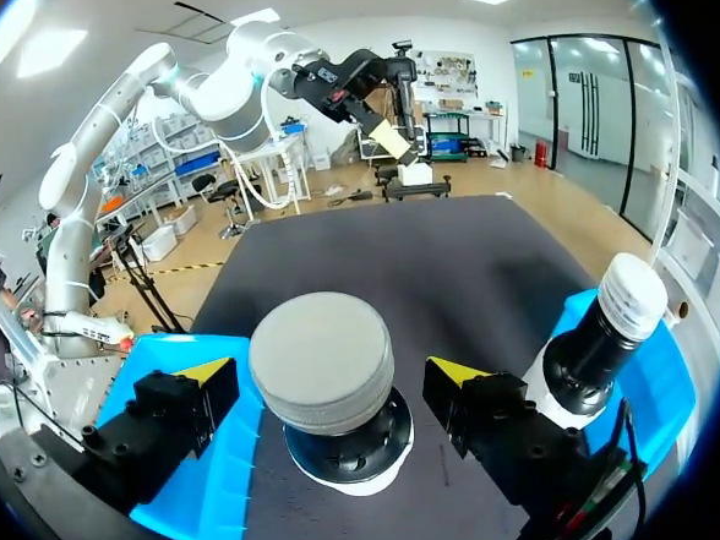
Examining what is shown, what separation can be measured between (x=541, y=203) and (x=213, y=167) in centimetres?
429.4

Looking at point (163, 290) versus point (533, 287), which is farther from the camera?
point (163, 290)

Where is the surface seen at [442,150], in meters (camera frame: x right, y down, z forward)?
(1.242, -1.765, 3.406)

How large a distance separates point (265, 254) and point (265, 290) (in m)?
0.113

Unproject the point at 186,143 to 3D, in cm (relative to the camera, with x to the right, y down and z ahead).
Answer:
(-265.7, -199.6, 301.9)

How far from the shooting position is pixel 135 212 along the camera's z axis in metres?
3.231

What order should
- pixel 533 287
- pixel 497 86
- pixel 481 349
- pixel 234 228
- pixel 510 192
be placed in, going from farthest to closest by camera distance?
1. pixel 497 86
2. pixel 510 192
3. pixel 234 228
4. pixel 533 287
5. pixel 481 349

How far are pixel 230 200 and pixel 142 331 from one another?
5.087 feet

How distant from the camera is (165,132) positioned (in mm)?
2815

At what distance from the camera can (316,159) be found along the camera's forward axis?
353.7cm

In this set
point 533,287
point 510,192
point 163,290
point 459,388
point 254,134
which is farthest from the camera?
point 510,192

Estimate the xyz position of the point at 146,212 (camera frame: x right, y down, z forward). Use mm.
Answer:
(-3672, -1022, 3278)

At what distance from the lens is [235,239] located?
211.1 cm

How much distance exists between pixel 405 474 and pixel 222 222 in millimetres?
2849

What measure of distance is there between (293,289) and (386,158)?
10.569ft

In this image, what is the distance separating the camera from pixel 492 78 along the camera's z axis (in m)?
2.988

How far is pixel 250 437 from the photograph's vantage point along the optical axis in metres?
0.186

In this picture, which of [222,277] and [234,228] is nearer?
[222,277]

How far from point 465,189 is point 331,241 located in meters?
2.529

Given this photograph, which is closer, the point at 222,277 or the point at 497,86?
the point at 222,277

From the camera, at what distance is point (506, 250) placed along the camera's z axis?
412 millimetres

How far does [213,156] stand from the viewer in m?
3.110

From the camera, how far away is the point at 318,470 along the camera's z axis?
8.4 centimetres
